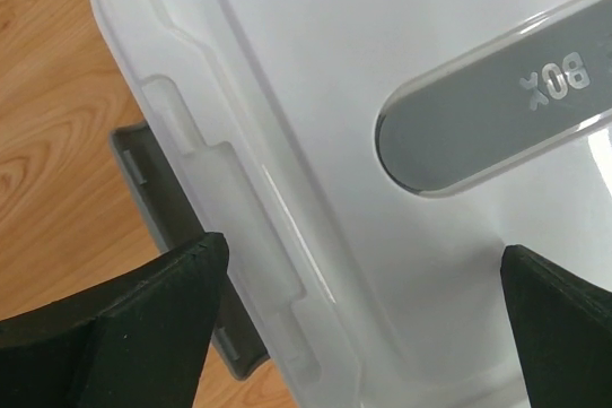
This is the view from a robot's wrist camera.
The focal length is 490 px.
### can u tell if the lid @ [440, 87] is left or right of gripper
right

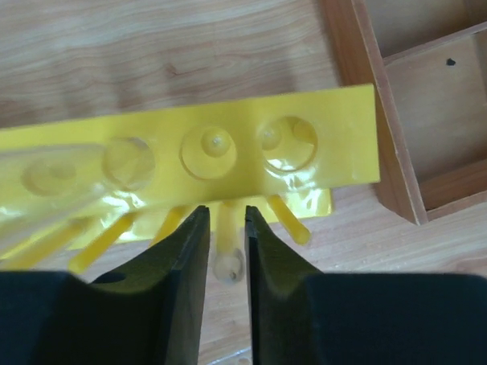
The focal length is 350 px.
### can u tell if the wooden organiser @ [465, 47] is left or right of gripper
right

